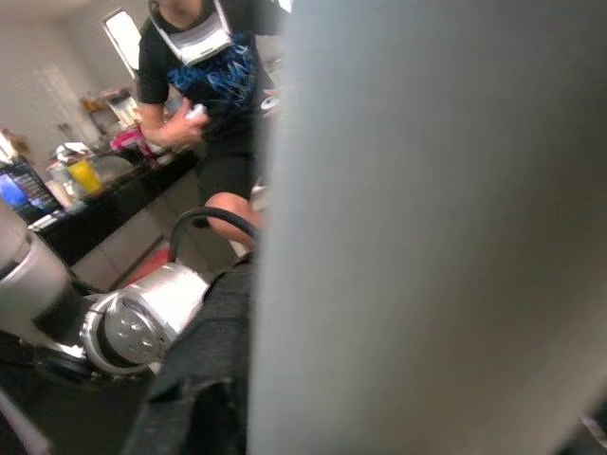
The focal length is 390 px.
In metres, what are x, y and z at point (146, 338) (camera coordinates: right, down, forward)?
(-0.114, 0.082, 0.273)

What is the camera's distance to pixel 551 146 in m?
0.065

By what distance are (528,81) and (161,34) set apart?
1208 mm

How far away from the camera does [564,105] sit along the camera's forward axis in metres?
0.063

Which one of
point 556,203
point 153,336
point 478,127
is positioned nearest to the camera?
point 478,127

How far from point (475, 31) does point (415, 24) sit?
1.0 cm

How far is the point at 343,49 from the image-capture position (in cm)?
6.7

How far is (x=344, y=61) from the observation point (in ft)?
0.221

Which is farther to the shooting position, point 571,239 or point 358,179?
point 358,179

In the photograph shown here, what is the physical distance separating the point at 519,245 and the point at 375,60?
0.039 metres

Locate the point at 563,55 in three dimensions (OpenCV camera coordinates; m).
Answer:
(0.042, -0.027, 0.061)

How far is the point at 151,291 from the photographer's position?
0.276 m

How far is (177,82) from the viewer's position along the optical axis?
3.773 feet

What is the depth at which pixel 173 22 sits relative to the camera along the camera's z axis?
105.8 cm

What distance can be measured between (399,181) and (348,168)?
22 mm

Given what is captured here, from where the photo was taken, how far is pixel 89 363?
297mm

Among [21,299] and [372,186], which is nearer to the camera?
[372,186]

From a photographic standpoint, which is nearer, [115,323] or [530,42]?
[530,42]

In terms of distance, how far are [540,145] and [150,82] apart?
1271 mm

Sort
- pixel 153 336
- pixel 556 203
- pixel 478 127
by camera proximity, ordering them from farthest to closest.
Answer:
pixel 153 336
pixel 556 203
pixel 478 127

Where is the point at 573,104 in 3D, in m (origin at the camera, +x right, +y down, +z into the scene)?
(0.044, -0.020, 0.063)

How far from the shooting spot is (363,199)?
71 mm
